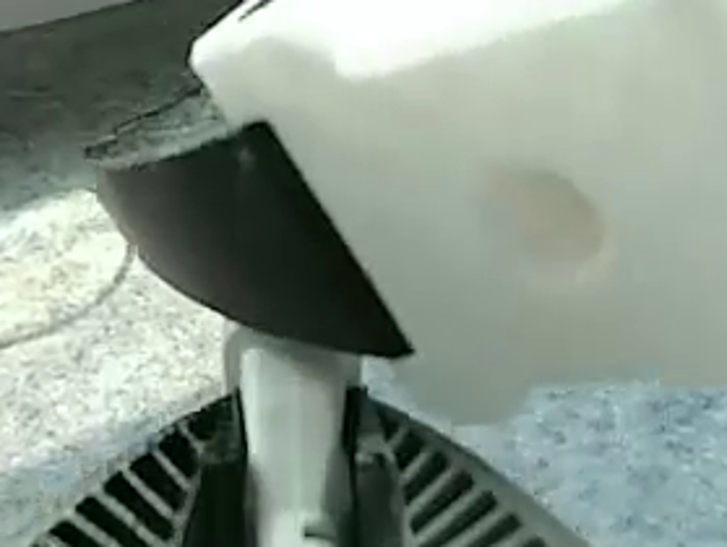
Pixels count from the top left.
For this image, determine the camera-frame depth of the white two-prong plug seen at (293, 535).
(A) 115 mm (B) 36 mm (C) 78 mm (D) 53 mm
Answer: A
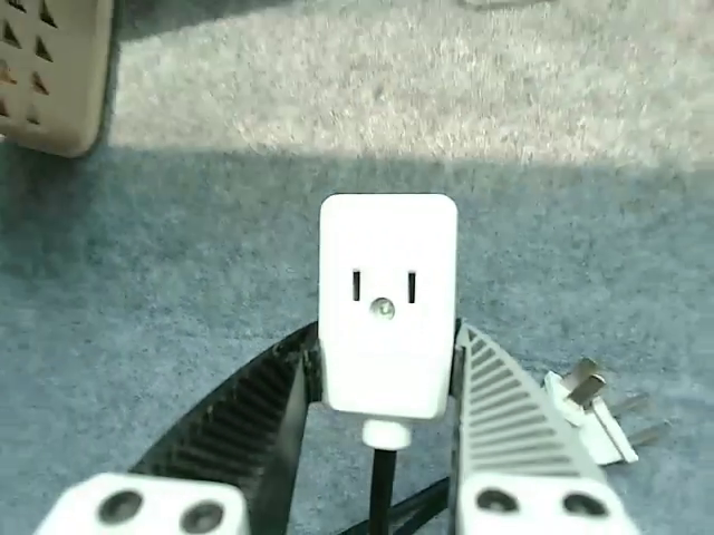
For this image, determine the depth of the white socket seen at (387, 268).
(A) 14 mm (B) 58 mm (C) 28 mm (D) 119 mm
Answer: D
